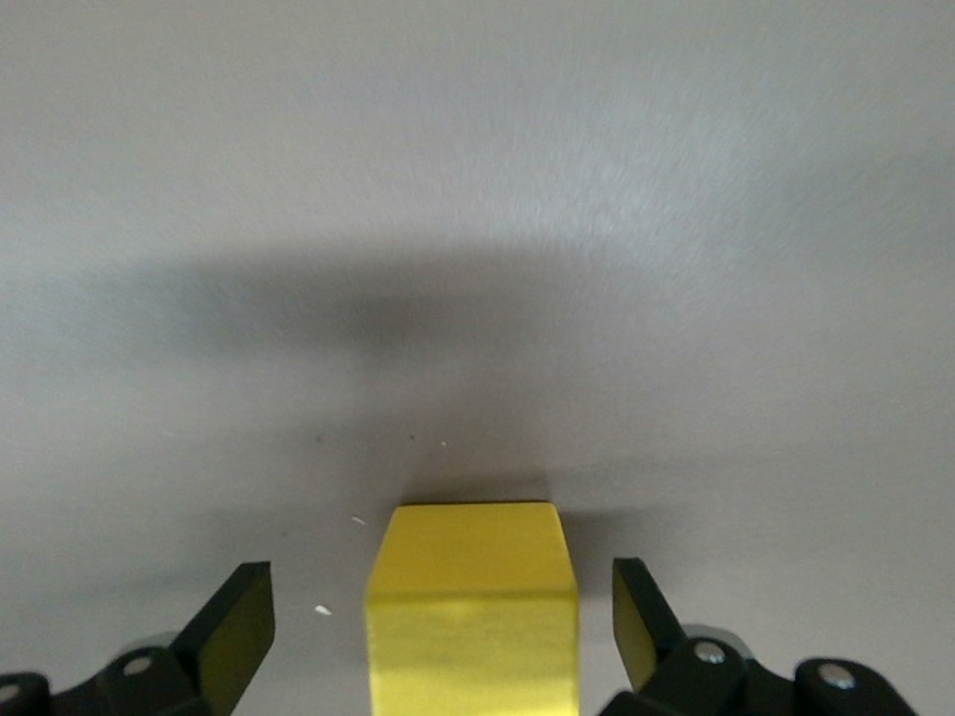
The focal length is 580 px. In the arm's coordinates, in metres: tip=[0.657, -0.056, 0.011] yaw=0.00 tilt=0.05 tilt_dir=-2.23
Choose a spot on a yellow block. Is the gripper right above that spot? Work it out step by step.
Yellow block: at (472, 600)
Spot straight below the gripper: (442, 570)
Gap right in the picture ≈ 0.009 m
Gap up in the picture ≈ 0.007 m (measured parallel to the ground, though from here the point appears below the landing spot)
Picture right, in the arm's axes = (cos(yaw), sin(yaw)) = (cos(0.00), sin(0.00)) = (1.000, 0.000)
Picture up, in the arm's axes = (-sin(yaw), cos(yaw)) = (0.000, 1.000)
Move = gap right × picture right + gap up × picture up = 0.009 × (1.000, 0.000) + 0.007 × (0.000, 1.000) = (0.009, 0.007) m
Goal = tip + move = (0.657, -0.056) + (0.009, 0.007) = (0.666, -0.049) m
Length of the move = √(0.009² + 0.007²) = 0.011 m
Lined up (within 0.02 m)? 0.011 < 0.02, so yes
